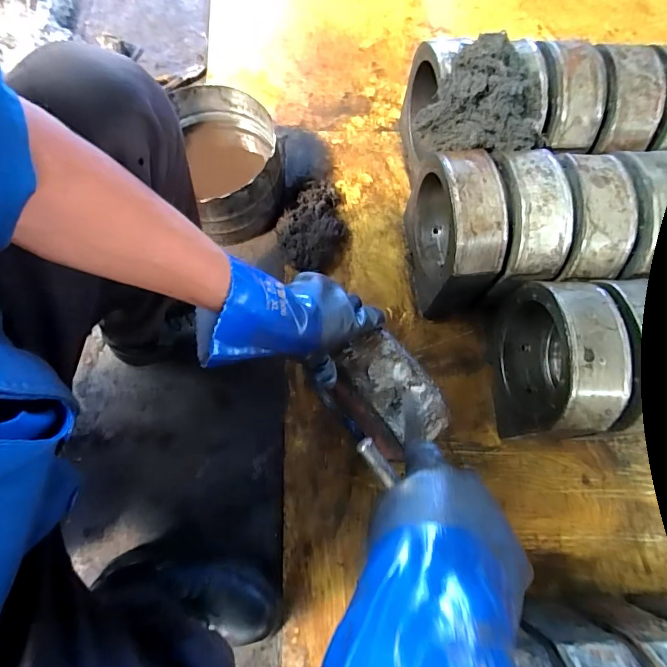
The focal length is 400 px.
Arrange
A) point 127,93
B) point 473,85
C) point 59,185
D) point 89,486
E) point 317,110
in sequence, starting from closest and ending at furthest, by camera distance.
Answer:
point 59,185, point 127,93, point 473,85, point 89,486, point 317,110

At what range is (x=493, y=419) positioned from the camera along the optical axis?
73.2 centimetres

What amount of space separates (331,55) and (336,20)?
0.492 ft

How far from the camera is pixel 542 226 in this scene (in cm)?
58.8

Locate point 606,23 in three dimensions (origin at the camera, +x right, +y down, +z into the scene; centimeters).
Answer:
(73.8, -83.7, 109.0)

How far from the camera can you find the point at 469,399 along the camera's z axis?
747 millimetres

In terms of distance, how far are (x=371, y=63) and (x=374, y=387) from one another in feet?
2.991

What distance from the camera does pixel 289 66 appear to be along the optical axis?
1010 millimetres

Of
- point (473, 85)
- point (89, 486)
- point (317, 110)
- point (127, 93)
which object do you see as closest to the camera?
point (127, 93)

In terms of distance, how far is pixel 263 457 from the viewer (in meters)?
0.693

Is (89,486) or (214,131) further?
(214,131)

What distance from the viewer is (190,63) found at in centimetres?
100.8

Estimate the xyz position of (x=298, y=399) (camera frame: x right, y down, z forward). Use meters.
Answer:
(-0.063, 0.117, 0.719)

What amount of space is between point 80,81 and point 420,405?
0.450 meters

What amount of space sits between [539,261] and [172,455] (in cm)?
67.8

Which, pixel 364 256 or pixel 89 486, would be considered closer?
pixel 89 486

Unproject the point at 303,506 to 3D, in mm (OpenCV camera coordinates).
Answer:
(-50, 290, 678)

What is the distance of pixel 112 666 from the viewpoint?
0.284m

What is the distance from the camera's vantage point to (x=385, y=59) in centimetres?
102.8

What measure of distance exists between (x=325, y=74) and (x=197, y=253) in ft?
2.866

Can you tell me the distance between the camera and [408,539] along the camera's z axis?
0.215 metres

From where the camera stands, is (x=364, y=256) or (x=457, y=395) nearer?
(x=457, y=395)

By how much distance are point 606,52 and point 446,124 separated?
1.076ft
